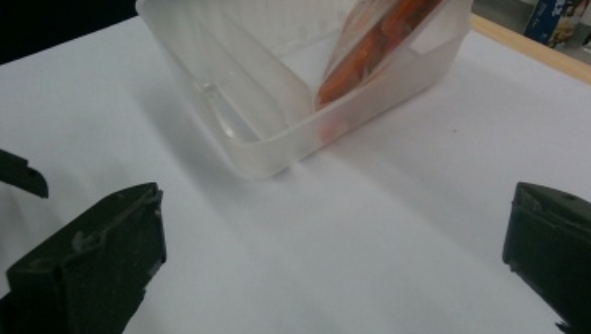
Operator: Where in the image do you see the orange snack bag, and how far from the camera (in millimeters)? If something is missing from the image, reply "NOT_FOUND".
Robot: <381, 29>, 226mm
